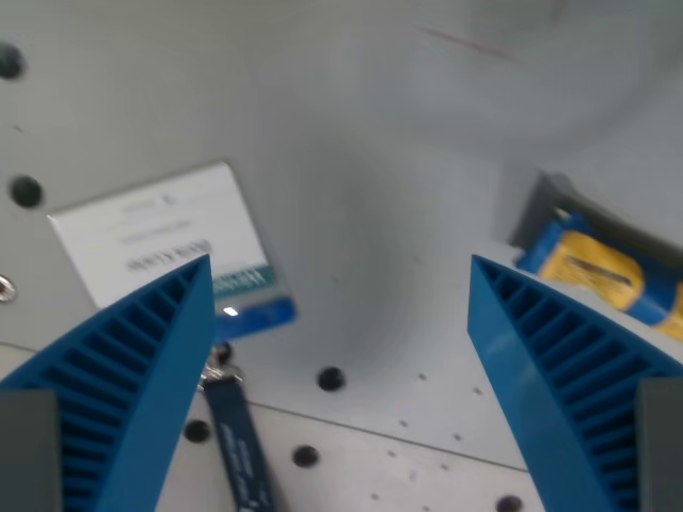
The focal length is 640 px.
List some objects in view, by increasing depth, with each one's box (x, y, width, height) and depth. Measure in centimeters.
1. blue and yellow battery: [517, 212, 166, 129]; 32.9 cm
2. white name badge: [49, 163, 225, 144]; 35.8 cm
3. dark blue lanyard strap: [204, 379, 71, 133]; 40.8 cm

